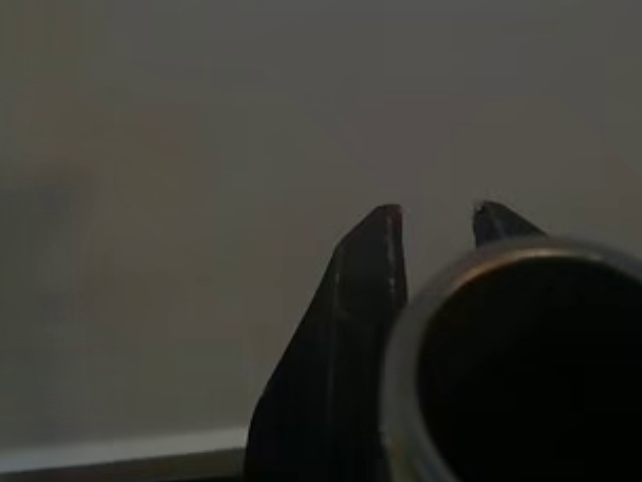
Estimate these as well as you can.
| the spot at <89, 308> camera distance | 38.5 cm |
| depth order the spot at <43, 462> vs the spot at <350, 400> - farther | The spot at <43, 462> |
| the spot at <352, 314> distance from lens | 8.1 cm |
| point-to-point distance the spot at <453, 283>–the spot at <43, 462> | 56.4 cm |
